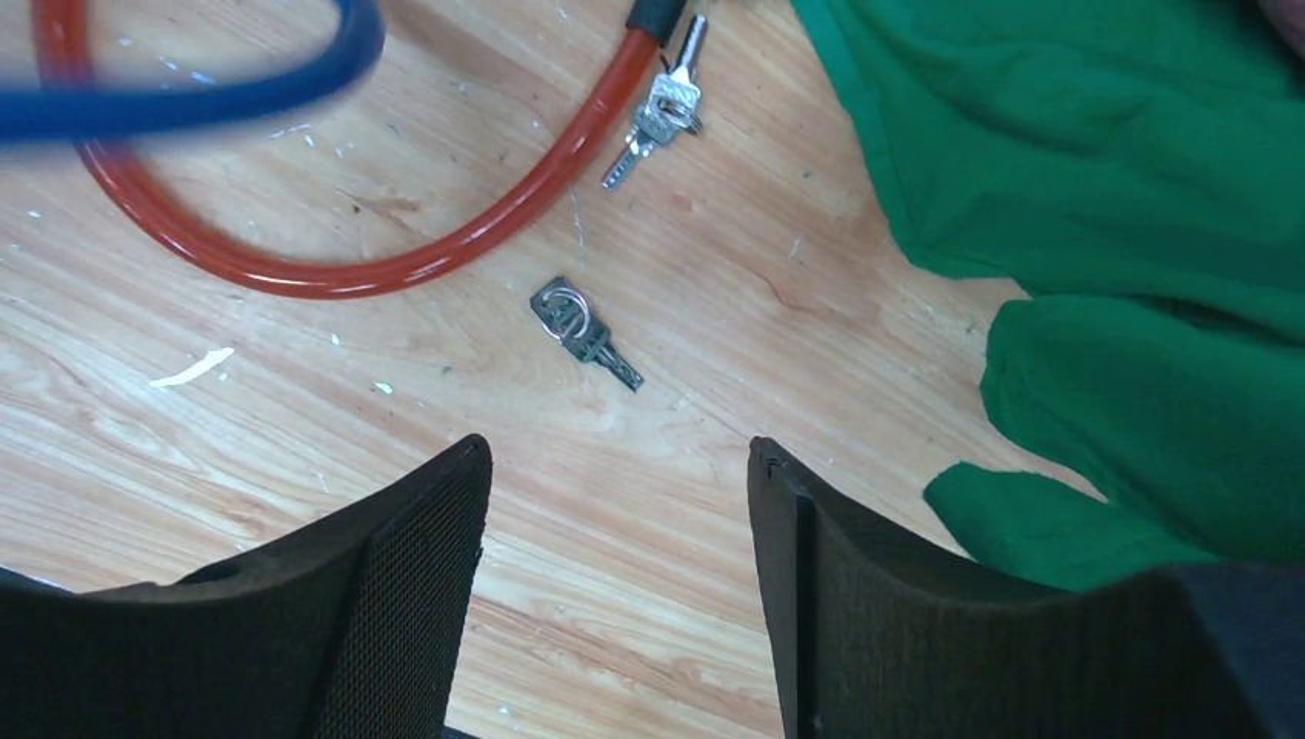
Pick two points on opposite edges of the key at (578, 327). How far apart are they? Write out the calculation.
Physical size ≈ 5.8 cm
Opposite edges: (541, 287), (636, 390)
Size in pixels = √((636 - 541)² + (390 - 287)²) = 140 px
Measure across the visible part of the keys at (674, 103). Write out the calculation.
Physical size ≈ 2.1 cm
Opposite edges: (648, 90), (698, 115)
Size in pixels = √((698 - 648)² + (115 - 90)²) = 56 px
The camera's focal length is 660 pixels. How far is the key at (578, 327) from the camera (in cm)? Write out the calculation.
Depth = focal length × physical size / size in pixels = 660 × 5.8 / 140 = 27.3 cm
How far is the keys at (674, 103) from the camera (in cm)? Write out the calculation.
Depth = focal length × physical size / size in pixels = 660 × 2.1 / 56 = 24.8 cm
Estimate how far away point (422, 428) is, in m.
0.272
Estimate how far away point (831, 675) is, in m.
0.081
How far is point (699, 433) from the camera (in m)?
0.289
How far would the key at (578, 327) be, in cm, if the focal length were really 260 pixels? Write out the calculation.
Depth = focal length × physical size / size in pixels = 260 × 5.8 / 140 = 10.8 cm
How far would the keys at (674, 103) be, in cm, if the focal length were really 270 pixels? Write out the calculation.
Depth = focal length × physical size / size in pixels = 270 × 2.1 / 56 = 10.1 cm
